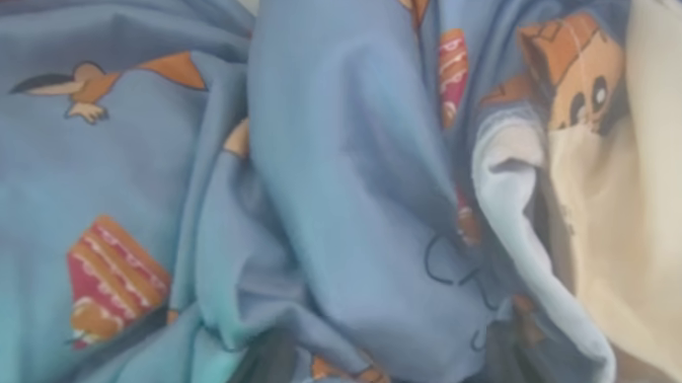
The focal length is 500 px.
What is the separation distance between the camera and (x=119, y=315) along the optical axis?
0.111m

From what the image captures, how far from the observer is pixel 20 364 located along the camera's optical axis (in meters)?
0.104

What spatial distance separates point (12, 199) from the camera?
11.0cm

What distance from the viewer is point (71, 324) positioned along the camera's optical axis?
10.9 centimetres

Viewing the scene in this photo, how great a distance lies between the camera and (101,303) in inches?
4.36

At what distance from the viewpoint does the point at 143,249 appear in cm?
11.5

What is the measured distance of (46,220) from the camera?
0.111 m

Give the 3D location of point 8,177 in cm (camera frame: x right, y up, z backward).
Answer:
(-6.7, 0.2, -11.1)

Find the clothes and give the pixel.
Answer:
(344, 198)

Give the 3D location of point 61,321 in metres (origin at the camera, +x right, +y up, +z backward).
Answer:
(-0.058, -0.027, -0.108)

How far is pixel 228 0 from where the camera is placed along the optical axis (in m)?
0.152

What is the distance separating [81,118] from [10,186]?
0.021 metres

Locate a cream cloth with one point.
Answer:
(669, 218)

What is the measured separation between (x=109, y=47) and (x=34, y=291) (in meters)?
0.070
